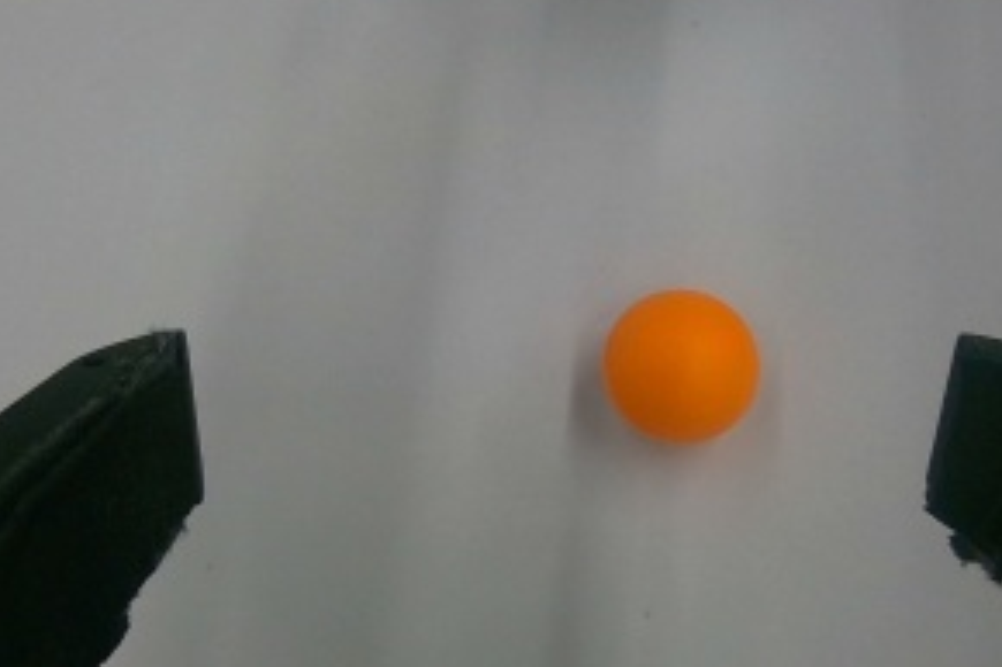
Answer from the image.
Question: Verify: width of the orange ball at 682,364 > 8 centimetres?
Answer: no

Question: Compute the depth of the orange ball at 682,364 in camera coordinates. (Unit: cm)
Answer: 18.6 centimetres

